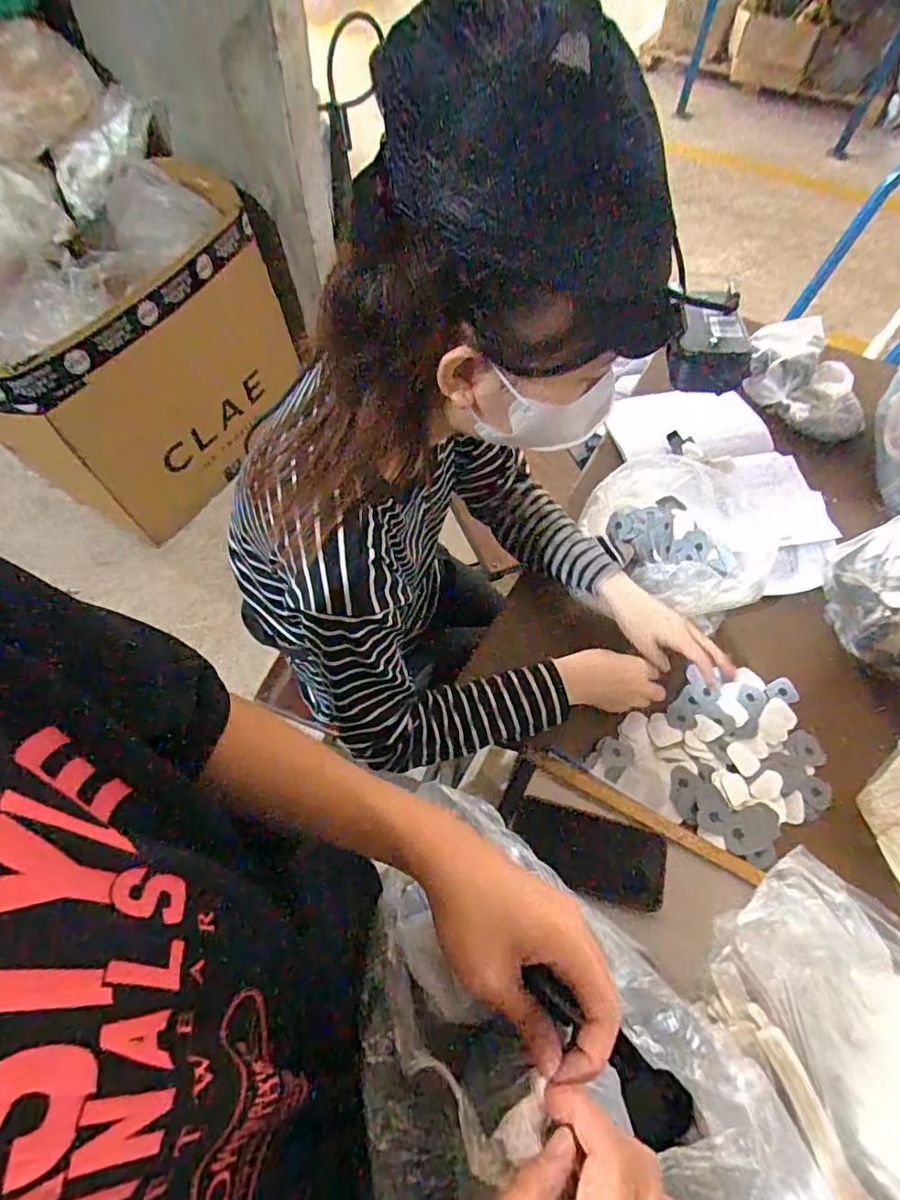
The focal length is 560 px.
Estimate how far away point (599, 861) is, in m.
0.598
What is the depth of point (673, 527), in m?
0.732
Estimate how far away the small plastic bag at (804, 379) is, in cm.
97.2
